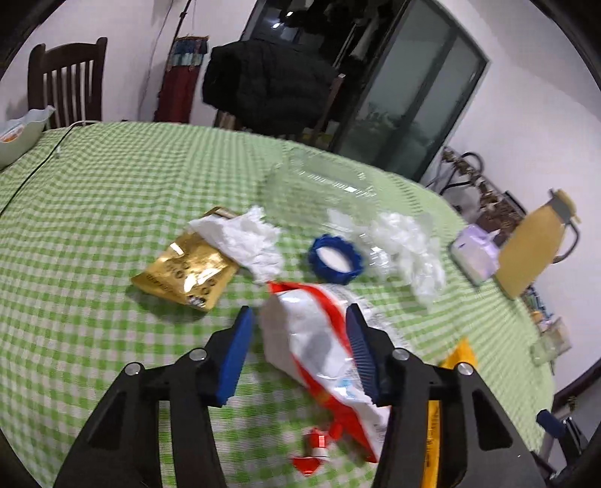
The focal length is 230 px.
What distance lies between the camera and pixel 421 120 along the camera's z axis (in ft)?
5.983

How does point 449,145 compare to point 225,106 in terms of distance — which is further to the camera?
point 449,145

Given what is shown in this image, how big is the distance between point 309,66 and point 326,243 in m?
0.827

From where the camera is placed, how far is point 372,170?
516mm

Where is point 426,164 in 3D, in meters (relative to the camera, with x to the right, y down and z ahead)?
(1.505, -1.061, 2.287)

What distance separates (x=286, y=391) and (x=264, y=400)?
0.015 metres

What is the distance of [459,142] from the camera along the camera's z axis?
2010 mm

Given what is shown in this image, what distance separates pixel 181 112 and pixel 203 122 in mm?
269

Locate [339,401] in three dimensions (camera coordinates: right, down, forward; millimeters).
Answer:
(22, 80, 107)

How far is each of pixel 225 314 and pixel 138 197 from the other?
0.159 metres

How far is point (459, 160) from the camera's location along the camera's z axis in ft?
5.534

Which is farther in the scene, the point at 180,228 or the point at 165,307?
the point at 180,228

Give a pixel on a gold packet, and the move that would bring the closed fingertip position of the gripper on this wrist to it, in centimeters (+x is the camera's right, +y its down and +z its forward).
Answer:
[188, 271], offset (-8.0, -2.2, 2.5)

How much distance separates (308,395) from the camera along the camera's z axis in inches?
5.09

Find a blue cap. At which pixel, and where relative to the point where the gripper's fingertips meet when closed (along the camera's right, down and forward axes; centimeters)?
(335,259), offset (3.5, -2.9, 8.4)

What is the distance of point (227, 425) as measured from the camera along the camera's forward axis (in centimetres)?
10.0

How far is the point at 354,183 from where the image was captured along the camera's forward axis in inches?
9.94

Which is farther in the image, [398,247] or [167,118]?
[167,118]

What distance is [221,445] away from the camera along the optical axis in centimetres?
9.0
